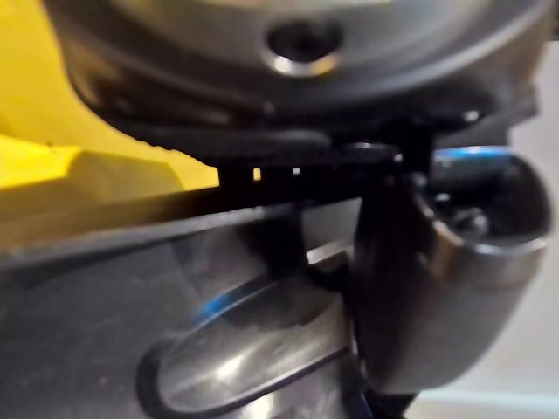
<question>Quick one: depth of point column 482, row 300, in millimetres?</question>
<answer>around 52 millimetres</answer>
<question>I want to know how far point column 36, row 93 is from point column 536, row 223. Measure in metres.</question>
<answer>around 0.18 metres</answer>
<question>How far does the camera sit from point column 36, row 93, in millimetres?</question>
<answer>around 111 millimetres</answer>
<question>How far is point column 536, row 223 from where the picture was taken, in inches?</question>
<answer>around 2 inches</answer>
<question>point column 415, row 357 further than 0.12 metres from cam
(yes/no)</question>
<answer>no</answer>
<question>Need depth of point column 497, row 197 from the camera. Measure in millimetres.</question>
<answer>around 60 millimetres</answer>
